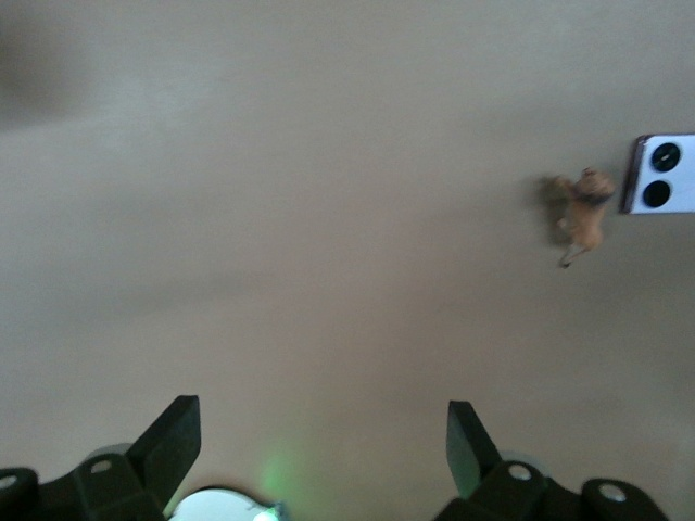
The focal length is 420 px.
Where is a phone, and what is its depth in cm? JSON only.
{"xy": [659, 181], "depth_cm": 45.8}
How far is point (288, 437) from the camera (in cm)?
61.2
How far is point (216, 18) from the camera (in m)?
0.419
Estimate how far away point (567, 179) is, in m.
0.470
